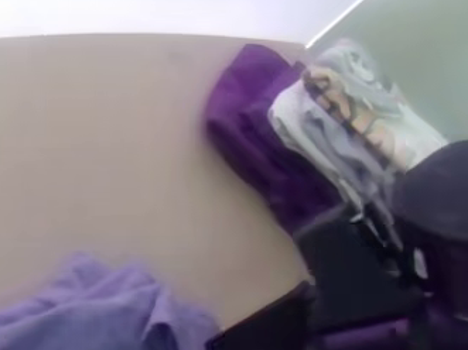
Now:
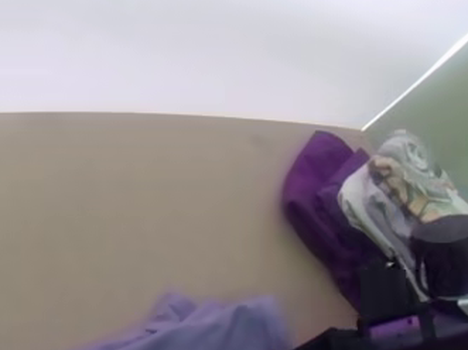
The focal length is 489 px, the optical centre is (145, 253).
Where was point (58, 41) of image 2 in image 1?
out of view
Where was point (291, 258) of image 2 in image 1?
[217, 187]
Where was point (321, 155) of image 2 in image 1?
[251, 69]
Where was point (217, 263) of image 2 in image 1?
[124, 198]
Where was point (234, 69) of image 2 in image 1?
out of view
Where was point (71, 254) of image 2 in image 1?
out of view
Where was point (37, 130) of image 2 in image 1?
out of view
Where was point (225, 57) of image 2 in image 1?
out of view
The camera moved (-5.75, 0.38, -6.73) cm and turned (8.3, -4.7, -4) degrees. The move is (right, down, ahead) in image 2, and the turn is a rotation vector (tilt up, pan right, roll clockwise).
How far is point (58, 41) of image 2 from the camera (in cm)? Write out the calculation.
In image 1: out of view, so can't triangulate
Depth ~ 56.4 cm
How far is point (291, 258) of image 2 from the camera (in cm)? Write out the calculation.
In image 1: (217, 187)
Lens distortion: too large to triangulate
Depth ~ 58.5 cm
